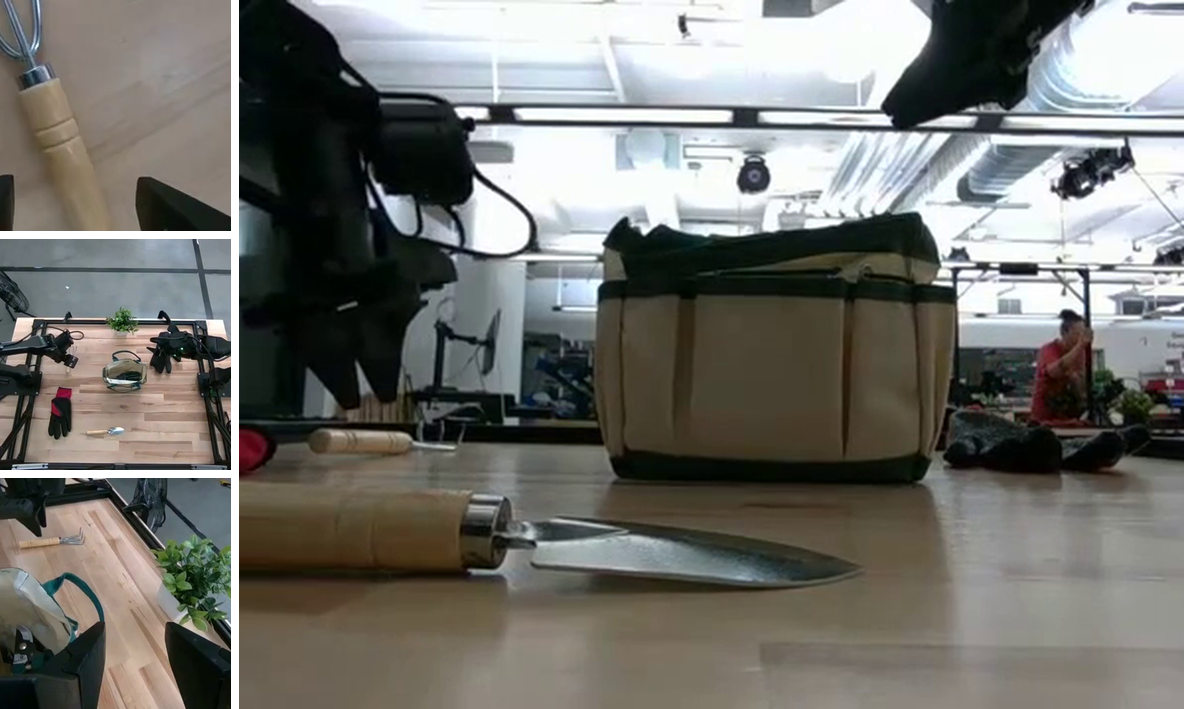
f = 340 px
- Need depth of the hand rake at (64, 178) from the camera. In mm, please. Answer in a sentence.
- I'd say 138 millimeters.
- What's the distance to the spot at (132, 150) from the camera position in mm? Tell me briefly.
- Estimated at 159 millimeters.
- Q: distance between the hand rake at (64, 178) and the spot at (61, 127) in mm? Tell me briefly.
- Roughly 21 millimeters.
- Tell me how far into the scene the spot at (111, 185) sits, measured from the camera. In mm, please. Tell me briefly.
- Looks like 157 millimeters.
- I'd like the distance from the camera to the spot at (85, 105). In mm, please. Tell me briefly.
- Close to 151 millimeters.
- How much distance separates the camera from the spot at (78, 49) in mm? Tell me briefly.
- Approximately 149 millimeters.
